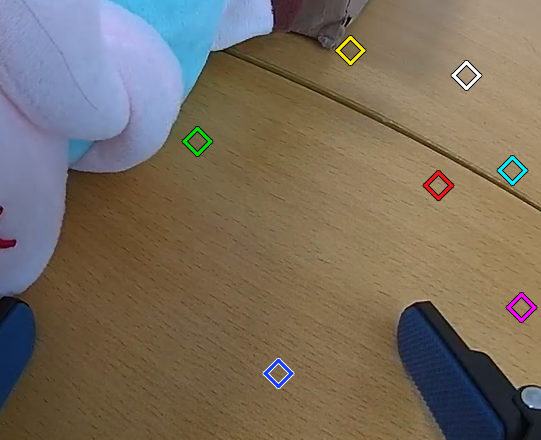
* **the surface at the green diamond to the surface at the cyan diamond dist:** 4.9 inches
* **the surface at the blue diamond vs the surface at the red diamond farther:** The surface at the red diamond
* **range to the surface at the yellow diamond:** 7.2 inches
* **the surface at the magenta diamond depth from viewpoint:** 5.0 inches
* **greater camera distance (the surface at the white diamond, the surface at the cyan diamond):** The surface at the white diamond
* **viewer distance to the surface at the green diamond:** 5.8 inches
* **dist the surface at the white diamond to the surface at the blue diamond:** 6.3 inches
